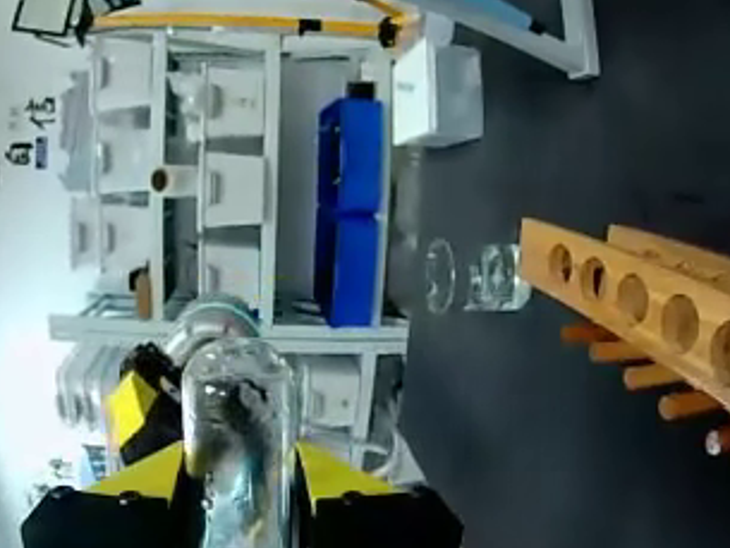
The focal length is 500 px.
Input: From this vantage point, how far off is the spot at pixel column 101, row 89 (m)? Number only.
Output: 1.58
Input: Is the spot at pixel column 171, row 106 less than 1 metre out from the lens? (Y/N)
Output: N.
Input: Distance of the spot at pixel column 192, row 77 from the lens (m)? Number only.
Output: 1.55
